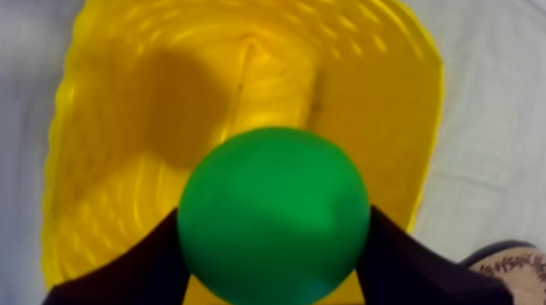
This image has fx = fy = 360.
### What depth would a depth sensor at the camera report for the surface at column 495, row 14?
12.2 inches

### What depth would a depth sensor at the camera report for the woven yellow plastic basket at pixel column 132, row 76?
8.8 inches

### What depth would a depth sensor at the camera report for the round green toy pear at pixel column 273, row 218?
4.1 inches

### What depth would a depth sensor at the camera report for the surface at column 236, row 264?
4.2 inches

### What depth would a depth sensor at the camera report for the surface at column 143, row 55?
8.9 inches

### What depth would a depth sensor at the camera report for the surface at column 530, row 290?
14.2 inches

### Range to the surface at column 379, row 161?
8.7 inches

